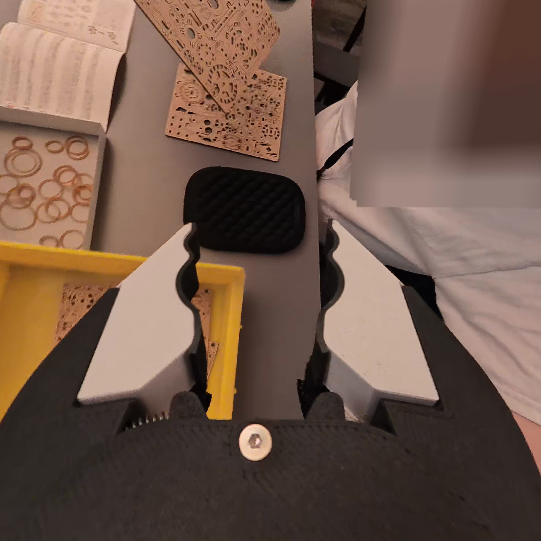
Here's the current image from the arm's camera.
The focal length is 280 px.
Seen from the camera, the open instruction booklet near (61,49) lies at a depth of 0.358 metres.
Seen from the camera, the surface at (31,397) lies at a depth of 0.063 metres.
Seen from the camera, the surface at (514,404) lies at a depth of 0.292 metres.
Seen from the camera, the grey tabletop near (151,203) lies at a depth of 0.390 metres.
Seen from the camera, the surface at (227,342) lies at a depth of 0.342 metres.
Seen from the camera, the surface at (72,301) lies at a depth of 0.340 metres.
